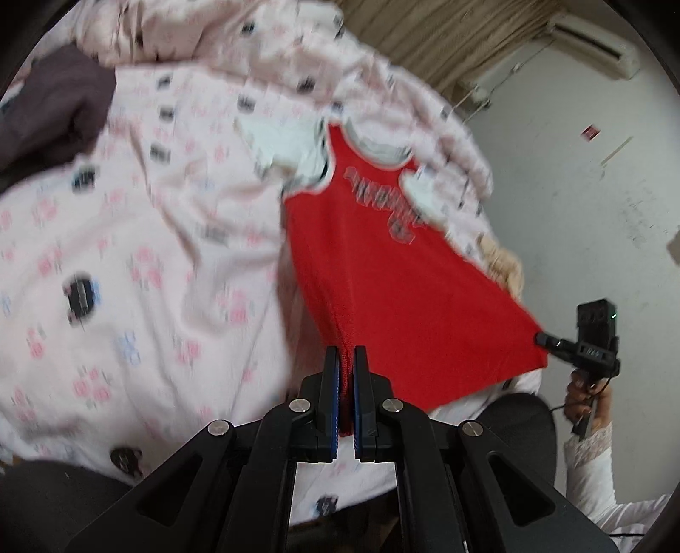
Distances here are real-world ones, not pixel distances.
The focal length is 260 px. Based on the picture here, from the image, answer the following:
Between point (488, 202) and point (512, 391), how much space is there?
1.474 m

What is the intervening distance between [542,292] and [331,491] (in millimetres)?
1424

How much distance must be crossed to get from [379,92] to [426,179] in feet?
0.783

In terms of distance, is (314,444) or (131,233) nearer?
(314,444)

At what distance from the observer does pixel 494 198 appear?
4.724 feet

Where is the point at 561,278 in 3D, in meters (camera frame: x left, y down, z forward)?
(-1.154, -0.043, 1.007)

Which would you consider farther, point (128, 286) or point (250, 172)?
point (250, 172)

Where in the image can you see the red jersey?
(382, 263)

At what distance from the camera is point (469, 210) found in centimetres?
67.4

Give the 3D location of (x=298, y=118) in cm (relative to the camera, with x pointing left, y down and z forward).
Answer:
(6.9, -27.7, 36.1)

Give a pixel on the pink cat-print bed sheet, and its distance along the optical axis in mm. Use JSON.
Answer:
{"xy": [140, 238], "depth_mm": 141}

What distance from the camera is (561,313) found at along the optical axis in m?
0.977

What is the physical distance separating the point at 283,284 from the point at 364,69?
51.8 centimetres

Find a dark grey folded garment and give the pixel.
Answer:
(60, 110)

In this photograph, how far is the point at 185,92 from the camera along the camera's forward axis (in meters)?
0.253

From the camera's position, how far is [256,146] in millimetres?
280

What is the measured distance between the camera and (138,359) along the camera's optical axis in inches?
4.51

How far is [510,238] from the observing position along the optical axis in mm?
1323

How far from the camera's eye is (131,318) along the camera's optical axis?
12.0cm

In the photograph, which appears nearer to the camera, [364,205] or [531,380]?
[364,205]
